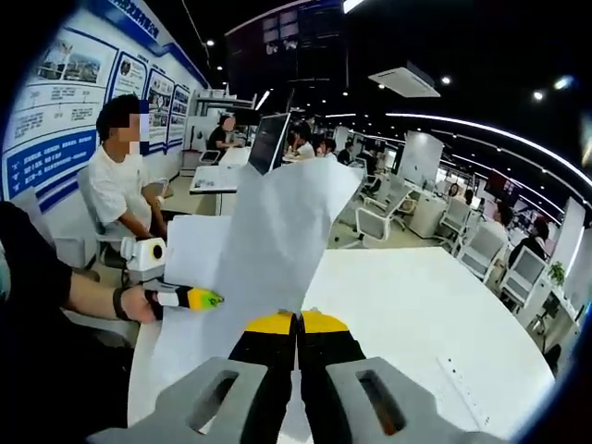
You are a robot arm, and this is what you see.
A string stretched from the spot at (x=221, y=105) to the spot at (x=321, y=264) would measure 5.225 metres.
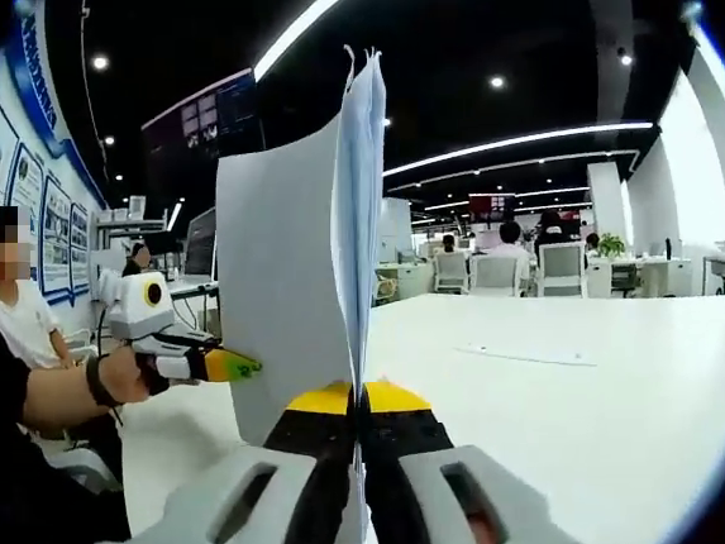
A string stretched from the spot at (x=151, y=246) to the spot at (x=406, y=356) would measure 5.119 metres.
